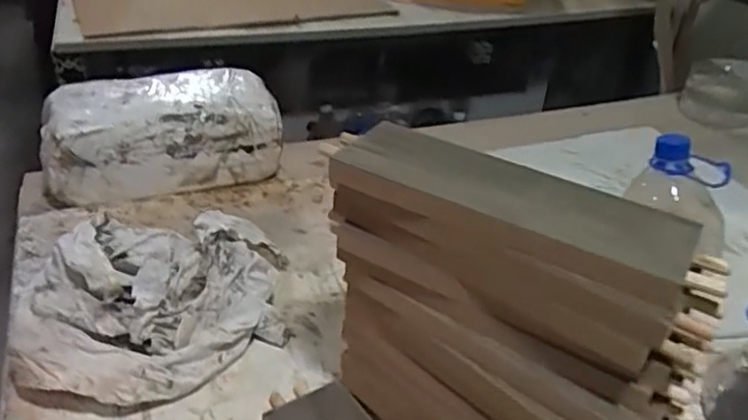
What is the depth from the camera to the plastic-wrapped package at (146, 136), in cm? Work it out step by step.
Edge pixels: (40, 149), (282, 123)
True span across the line of sight: about 27.4 cm
Apparent span = sqrt((282 - 40)^2 + (149 - 123)^2) = 243 px
Focal length: about 660 px
Depth = focal length * true span / apparent span = 660 * 27.4 / 243 = 74.4 cm
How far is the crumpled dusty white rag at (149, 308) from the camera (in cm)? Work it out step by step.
Edge pixels: (10, 326), (286, 326)
True span across the line of sight: about 22.2 cm
Apparent span = 286 - 10 = 276 px
Depth = focal length * true span / apparent span = 660 * 22.2 / 276 = 53.1 cm
